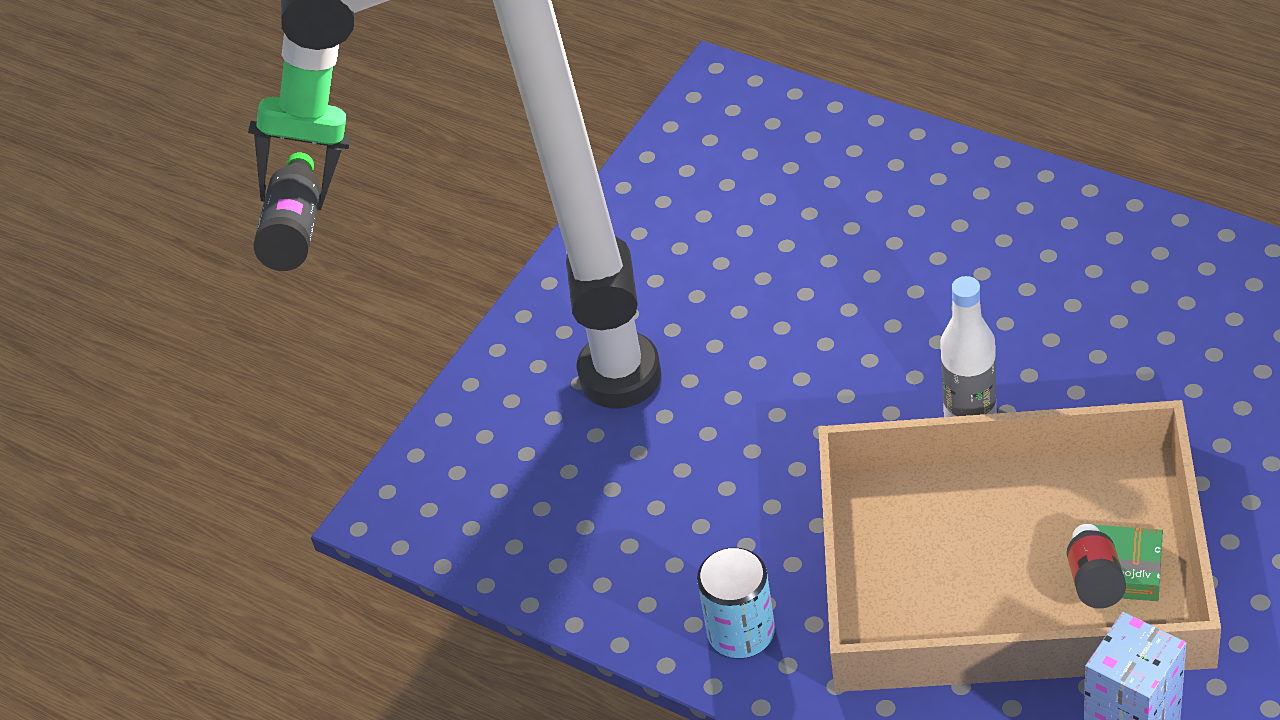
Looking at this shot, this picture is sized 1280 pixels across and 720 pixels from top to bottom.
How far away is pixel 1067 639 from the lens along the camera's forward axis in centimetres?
260.6

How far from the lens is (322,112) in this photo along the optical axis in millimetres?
2644

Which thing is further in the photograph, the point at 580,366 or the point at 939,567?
the point at 580,366

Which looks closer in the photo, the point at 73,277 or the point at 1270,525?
the point at 1270,525

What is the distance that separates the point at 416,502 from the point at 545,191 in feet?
4.390

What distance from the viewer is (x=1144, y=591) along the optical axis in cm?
269.4

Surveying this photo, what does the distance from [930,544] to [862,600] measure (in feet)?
0.341

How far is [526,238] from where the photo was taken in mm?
4112

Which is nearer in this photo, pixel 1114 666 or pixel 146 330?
pixel 1114 666

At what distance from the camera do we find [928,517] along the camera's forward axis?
2.811m

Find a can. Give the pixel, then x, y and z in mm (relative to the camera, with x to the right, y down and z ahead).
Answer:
[736, 602], at (101, 253, 2643)

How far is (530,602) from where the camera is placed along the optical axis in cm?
280.7

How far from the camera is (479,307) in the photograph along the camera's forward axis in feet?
13.216

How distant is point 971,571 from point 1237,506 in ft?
0.991

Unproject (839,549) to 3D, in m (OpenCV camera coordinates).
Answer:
(0.221, 0.210, 2.798)

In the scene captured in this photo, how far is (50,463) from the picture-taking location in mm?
3930

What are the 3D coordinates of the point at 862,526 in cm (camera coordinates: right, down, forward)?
(24.7, 18.5, 281.4)

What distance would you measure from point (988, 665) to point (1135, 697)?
0.253 metres
